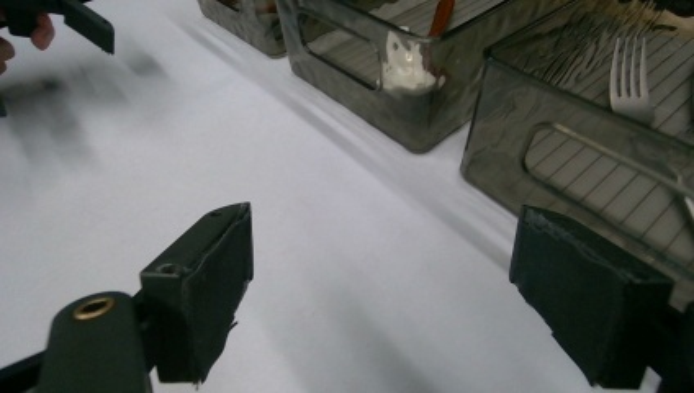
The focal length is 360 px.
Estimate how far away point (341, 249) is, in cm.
18.9
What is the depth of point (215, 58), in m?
0.331
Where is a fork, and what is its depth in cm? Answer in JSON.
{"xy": [629, 97], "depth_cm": 23.9}
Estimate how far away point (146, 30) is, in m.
0.385
